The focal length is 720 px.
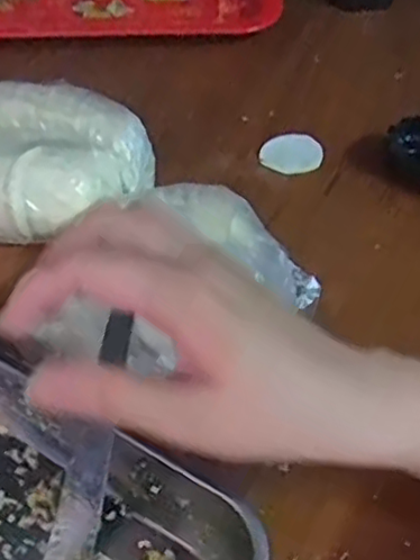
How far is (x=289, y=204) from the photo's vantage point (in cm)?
51.7

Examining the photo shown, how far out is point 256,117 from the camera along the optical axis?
1.954ft

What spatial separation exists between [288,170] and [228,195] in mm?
109

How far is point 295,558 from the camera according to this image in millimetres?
343

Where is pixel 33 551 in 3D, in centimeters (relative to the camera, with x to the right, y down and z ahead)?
(-8.7, 13.3, 34.1)

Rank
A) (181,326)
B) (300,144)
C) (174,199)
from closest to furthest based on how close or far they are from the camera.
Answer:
(181,326), (174,199), (300,144)

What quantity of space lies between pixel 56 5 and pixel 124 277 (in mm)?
569

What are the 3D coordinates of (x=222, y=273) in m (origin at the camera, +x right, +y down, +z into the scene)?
(0.005, -0.002, 0.272)

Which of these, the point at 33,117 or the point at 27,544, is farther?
the point at 33,117

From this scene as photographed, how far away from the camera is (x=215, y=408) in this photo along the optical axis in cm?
26.4

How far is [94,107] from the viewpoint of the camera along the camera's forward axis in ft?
1.661

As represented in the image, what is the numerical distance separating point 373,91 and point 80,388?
0.548 m

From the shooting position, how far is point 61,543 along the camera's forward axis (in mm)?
333

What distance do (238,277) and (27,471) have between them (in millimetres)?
176

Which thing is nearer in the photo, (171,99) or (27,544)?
(27,544)

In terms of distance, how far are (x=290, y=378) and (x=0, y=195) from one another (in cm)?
27.2

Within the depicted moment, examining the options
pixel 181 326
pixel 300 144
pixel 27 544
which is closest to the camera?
pixel 181 326

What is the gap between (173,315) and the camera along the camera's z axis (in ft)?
0.856

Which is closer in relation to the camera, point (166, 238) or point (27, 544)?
point (166, 238)

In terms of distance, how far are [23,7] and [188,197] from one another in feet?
1.297

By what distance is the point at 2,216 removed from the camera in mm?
469

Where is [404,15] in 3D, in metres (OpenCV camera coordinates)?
(0.211, -0.285, 0.805)

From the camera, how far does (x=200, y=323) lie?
0.855ft
